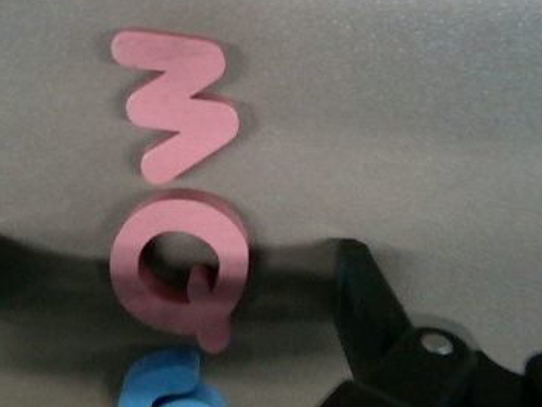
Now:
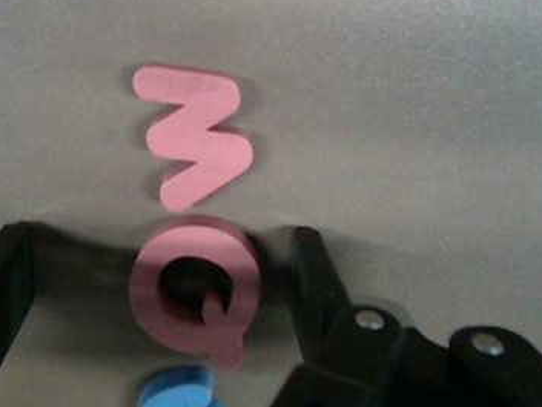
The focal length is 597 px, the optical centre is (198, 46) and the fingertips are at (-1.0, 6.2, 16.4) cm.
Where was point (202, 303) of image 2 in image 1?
[187, 280]
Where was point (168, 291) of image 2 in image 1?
[151, 268]
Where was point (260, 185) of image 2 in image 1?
[248, 156]
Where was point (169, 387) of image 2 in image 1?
[154, 369]
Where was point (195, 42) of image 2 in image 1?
[178, 6]
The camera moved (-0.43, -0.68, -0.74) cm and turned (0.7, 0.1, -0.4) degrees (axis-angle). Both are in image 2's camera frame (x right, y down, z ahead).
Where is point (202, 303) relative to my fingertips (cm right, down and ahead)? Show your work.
Same point in image 1: (187, 280)
Lens distortion: small
With the camera's turn undone = (187, 280) rotated by (-0.7, -0.1, 0.4) degrees = (184, 288)
Parallax in x = 184 - 202 = -18 px
Pixels from centre = 184 - 198 = -14 px
Depth = (focal length * move right - pixels from centre * move ahead) / parallax = (597 * (-0.43) - (-14) * (-0.74)) / (-18) = (-256.71 - 10.36) / (-18) = -267.07 / (-18) = 14.8 cm
Right of the camera = (x - centre x) * depth / focal length = (202 - 198) * 14.8 / 597 = 0.1 cm
Down from the camera = (y - centre y) * depth / focal length = (303 - 46) * 14.8 / 597 = 6.4 cm
Offset = (right, down, depth) - fingertips = (0.1, 6.4, 14.8) - (-1.0, 6.2, 16.4) = (1.1, 0.2, -1.6) cm
Would the fingertips close on that exact spot? yes
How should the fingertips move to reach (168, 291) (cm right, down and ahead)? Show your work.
Same point in image 1: (151, 268)
Lens distortion: small
With the camera's turn undone = (151, 268) rotated by (-0.7, -0.1, 0.4) degrees = (148, 276)
Parallax in x = 148 - 168 = -20 px
Pixels from centre = 148 - 198 = -50 px
Depth = (focal length * move right - pixels from centre * move ahead) / parallax = (597 * (-0.43) - (-50) * (-0.74)) / (-20) = (-256.71 - 37) / (-20) = -293.71 / (-20) = 14.7 cm
Right of the camera = (x - centre x) * depth / focal length = (168 - 198) * 14.7 / 597 = -0.7 cm
Down from the camera = (y - centre y) * depth / focal length = (291 - 46) * 14.7 / 597 = 6.0 cm
Offset = (right, down, depth) - fingertips = (-0.7, 6.0, 14.7) - (-1.0, 6.2, 16.4) = (0.3, -0.2, -1.7) cm
Would the fingertips close on that exact spot? yes
